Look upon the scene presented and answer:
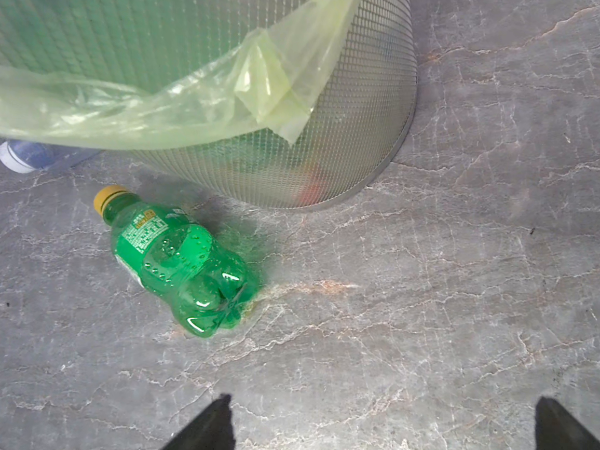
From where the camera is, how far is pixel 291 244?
31.8cm

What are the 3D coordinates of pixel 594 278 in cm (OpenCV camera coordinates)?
(21.0, 3.7, 21.1)

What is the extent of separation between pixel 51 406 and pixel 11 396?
50 mm

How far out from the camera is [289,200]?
279 millimetres

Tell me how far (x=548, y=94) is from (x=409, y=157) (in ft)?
0.41

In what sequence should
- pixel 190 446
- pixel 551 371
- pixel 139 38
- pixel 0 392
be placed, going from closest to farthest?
1. pixel 190 446
2. pixel 139 38
3. pixel 551 371
4. pixel 0 392

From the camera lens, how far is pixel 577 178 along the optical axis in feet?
0.74

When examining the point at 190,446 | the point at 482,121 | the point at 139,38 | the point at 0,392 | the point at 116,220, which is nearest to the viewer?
the point at 190,446

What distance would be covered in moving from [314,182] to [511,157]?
159mm

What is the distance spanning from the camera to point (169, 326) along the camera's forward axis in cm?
35.2

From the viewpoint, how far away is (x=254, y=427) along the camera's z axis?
0.981 feet

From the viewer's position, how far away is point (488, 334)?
0.23m

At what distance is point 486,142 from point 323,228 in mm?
153

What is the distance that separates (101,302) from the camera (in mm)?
390

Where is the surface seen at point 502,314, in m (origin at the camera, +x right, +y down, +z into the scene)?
(0.150, 0.063, 0.233)

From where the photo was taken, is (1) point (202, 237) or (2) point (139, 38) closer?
(2) point (139, 38)

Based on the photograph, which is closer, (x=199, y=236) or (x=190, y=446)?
(x=190, y=446)

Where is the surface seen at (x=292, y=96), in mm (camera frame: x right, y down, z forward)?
(-1, -48, 142)

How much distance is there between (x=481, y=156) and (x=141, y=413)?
1.169ft

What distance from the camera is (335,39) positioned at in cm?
13.7

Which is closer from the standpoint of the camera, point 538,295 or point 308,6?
point 308,6

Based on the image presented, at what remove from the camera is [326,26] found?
128 millimetres

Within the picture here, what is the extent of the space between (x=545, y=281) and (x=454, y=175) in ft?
0.34
